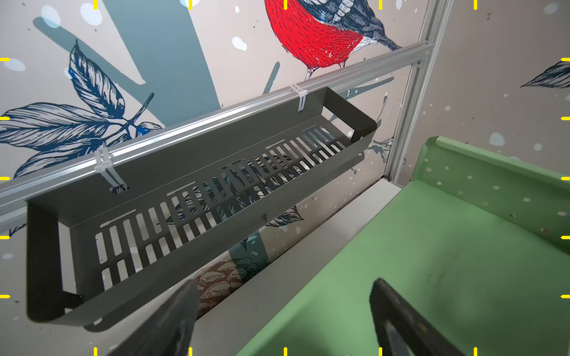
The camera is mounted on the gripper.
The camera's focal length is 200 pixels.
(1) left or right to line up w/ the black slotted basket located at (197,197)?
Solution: left
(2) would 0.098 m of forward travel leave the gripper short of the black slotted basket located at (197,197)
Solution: Yes.
